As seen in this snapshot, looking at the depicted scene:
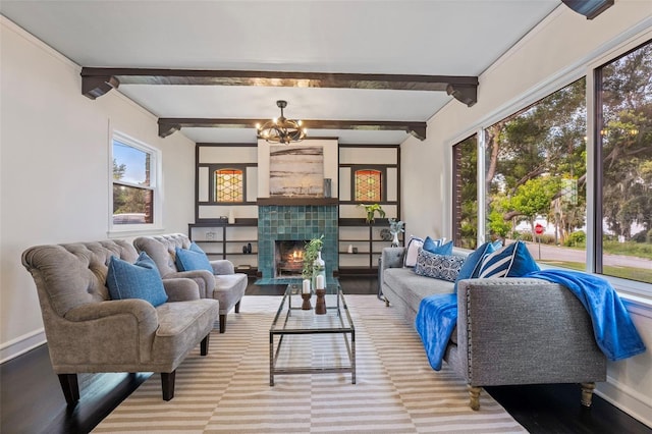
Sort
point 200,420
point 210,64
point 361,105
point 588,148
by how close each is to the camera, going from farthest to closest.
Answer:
point 361,105, point 210,64, point 588,148, point 200,420

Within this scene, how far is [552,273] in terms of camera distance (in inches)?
80.3

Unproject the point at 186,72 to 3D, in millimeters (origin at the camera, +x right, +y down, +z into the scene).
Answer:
(-1472, -1526, 3537)

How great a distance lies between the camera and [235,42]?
299 centimetres

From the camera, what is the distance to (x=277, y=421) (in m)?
1.81

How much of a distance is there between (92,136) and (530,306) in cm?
435

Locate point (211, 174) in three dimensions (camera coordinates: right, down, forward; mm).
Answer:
(-2376, -877, 6930)

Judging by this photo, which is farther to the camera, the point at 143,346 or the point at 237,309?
the point at 237,309

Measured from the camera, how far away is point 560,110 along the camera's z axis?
2721mm

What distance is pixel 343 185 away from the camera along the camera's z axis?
7016 mm

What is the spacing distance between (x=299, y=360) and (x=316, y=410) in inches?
27.2

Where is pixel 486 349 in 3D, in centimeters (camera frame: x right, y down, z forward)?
(90, 75, 187)

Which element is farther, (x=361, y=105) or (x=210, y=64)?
(x=361, y=105)

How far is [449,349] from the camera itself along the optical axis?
7.11 feet

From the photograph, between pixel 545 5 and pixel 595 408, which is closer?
pixel 595 408

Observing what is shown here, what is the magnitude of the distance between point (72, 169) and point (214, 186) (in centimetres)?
361

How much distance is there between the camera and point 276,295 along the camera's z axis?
15.9 feet

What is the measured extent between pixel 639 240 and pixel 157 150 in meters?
5.73

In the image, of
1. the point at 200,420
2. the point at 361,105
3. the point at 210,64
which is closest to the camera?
the point at 200,420

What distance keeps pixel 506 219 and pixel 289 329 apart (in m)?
2.53

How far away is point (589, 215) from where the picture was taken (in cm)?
231

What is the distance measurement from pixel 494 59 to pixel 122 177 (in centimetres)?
463

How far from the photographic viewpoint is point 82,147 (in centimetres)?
350
